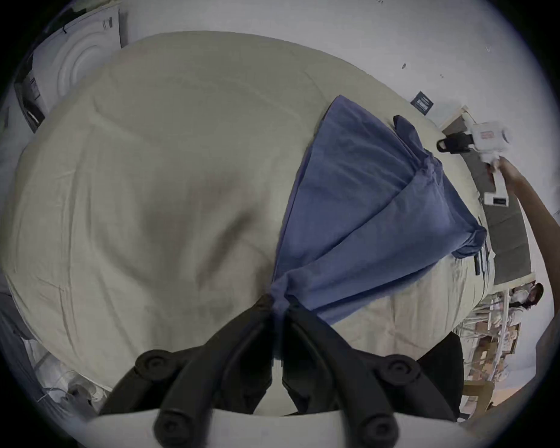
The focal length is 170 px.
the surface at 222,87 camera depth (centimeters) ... 21
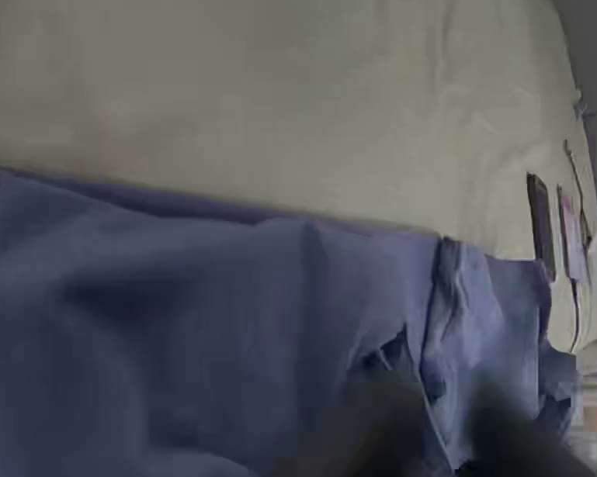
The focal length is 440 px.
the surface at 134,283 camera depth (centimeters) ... 14
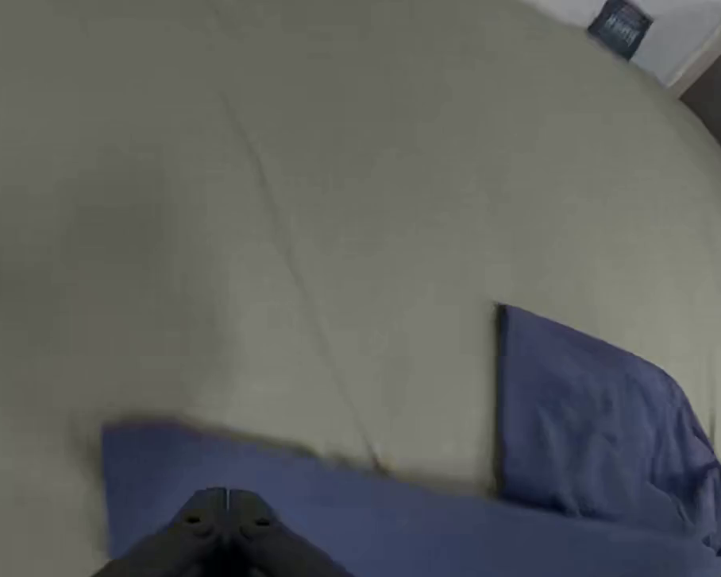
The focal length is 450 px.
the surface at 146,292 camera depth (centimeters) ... 19
